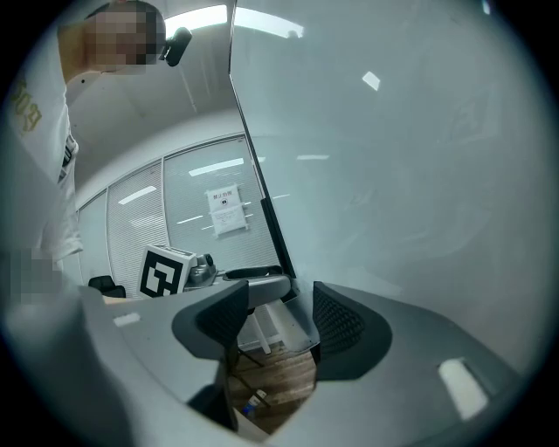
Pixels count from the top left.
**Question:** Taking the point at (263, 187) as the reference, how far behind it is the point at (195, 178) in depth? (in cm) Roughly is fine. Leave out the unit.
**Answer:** 96

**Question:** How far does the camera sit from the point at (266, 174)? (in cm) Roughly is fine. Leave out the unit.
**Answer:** 24

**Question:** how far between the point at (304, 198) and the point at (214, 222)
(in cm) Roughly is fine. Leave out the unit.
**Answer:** 124

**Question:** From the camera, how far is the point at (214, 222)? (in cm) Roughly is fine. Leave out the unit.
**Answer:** 119

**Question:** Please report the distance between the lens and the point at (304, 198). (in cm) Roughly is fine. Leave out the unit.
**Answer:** 14

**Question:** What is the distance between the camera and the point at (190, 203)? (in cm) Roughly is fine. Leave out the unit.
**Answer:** 119

